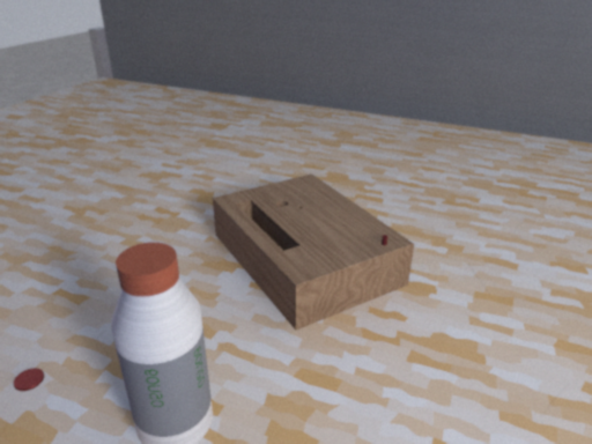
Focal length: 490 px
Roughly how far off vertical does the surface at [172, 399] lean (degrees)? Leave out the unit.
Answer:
0
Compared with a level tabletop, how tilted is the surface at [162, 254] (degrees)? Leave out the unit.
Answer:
0
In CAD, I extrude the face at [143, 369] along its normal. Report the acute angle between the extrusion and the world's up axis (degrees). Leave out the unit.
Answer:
90
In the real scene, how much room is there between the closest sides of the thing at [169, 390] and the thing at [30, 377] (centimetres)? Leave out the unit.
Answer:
8
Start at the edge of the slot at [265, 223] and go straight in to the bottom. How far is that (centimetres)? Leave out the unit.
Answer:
2
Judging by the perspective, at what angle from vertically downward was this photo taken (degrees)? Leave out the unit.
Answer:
60
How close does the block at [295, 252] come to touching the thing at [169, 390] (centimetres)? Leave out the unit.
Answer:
9
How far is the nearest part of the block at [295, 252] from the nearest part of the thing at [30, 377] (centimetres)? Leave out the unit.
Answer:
17
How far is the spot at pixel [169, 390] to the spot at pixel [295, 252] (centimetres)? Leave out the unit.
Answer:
16
